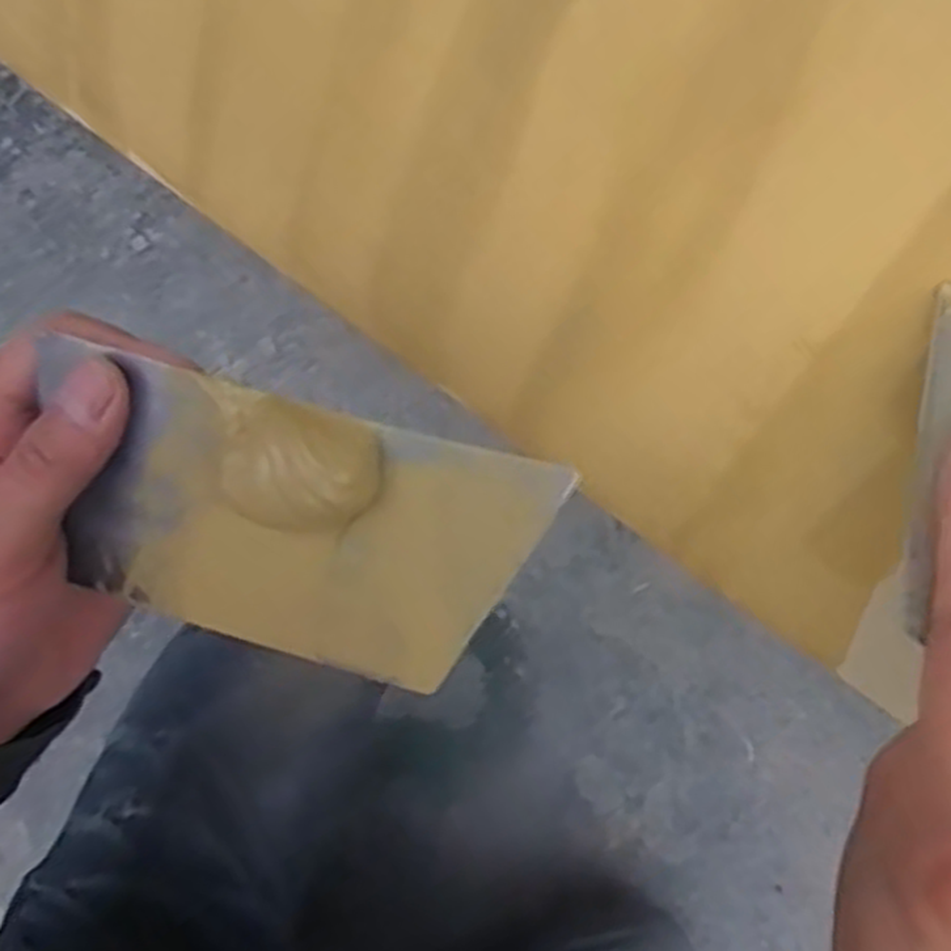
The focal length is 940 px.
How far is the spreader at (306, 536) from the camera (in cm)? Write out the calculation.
Opposite edges: (36, 345), (576, 487)
Actual size ~ 14.5 cm
Apparent size = sqrt((576 - 36)**2 + (487 - 345)**2) = 558 px
Depth = focal length * actual size / apparent size = 940 * 14.5 / 558 = 24.4 cm
